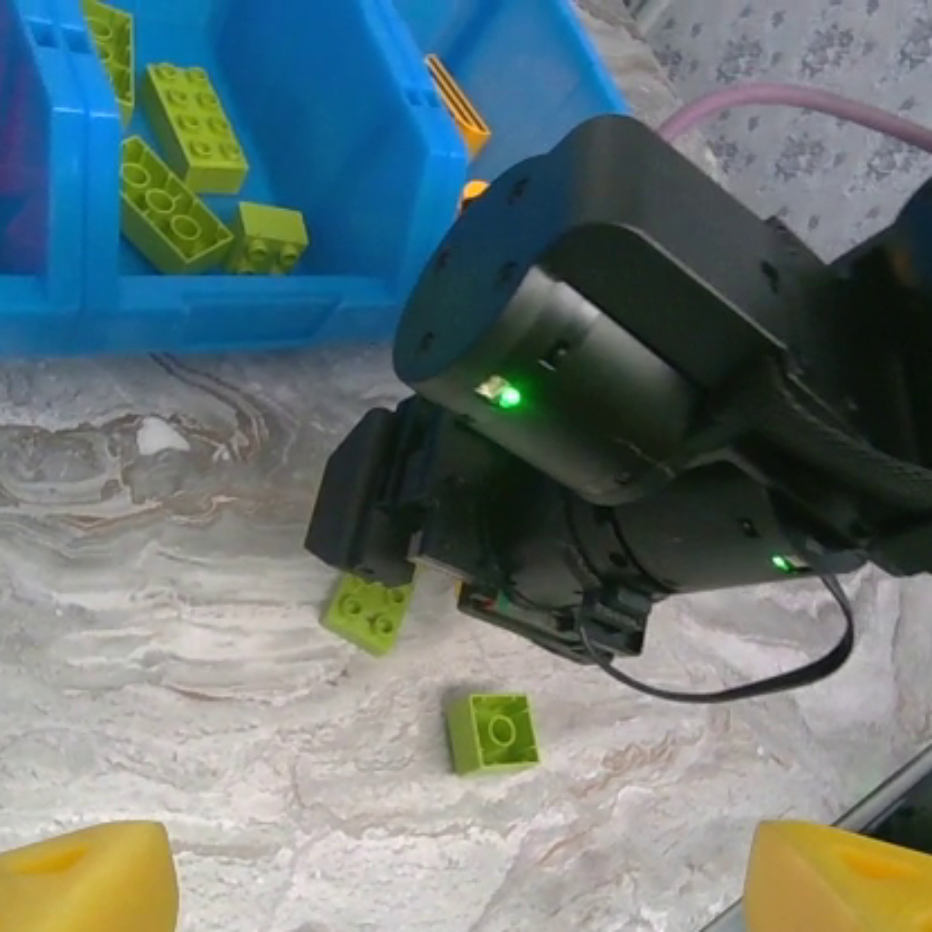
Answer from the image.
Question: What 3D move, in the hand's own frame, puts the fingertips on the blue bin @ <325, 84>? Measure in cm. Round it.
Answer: Left 6 cm, then up 9 cm, then forward 40 cm

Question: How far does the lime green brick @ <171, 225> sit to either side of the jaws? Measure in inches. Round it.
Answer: Left 5 in

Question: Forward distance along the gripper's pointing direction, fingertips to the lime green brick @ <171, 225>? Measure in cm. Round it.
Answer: 34 cm

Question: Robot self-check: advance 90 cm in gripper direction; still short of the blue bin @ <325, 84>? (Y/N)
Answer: N

